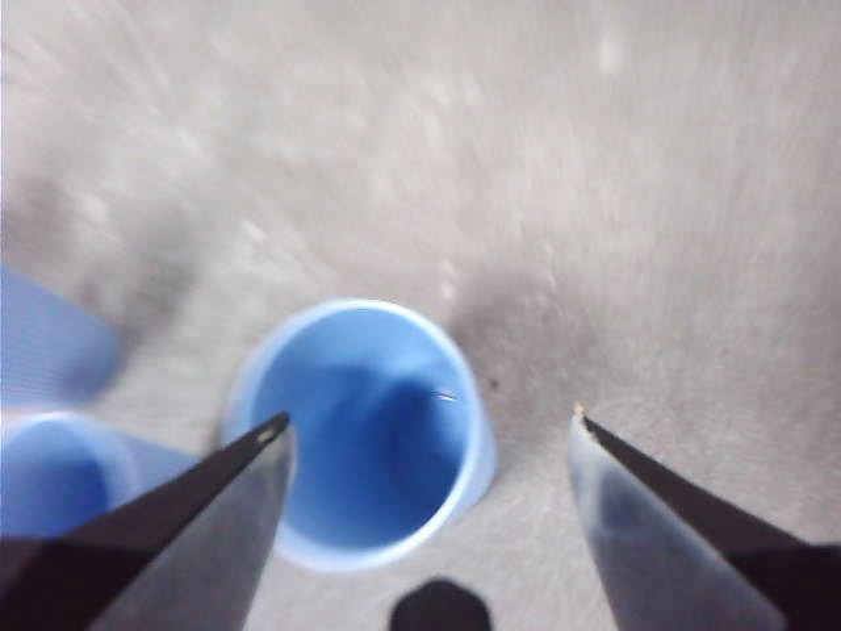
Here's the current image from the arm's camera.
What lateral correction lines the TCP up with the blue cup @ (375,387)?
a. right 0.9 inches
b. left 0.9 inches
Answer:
b.
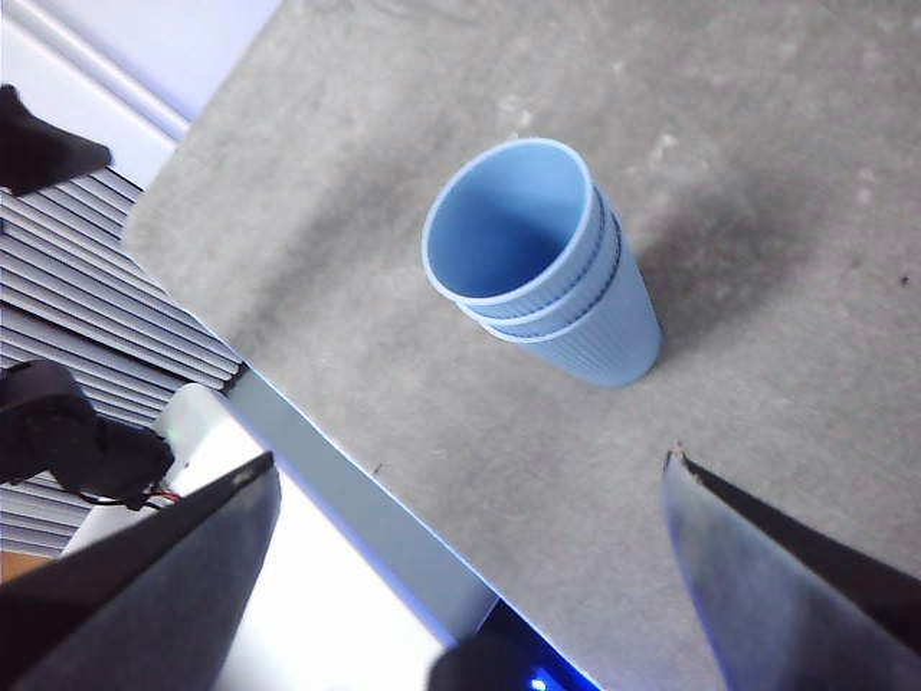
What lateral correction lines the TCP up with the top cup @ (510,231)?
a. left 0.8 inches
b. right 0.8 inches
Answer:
b.
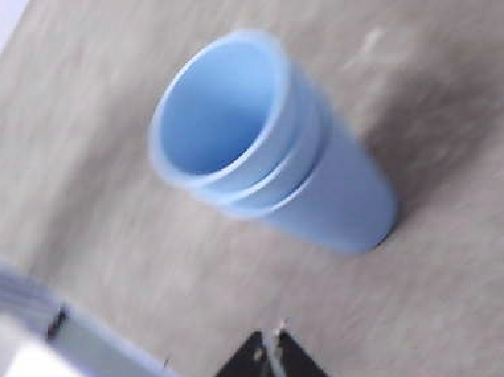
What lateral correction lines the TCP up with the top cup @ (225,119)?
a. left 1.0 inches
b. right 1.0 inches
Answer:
a.
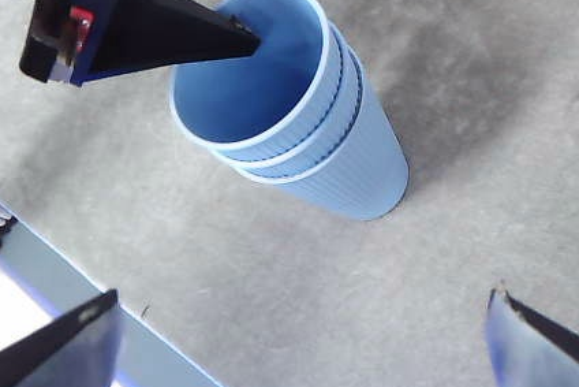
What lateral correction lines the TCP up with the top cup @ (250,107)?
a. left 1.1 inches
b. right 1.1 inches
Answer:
a.
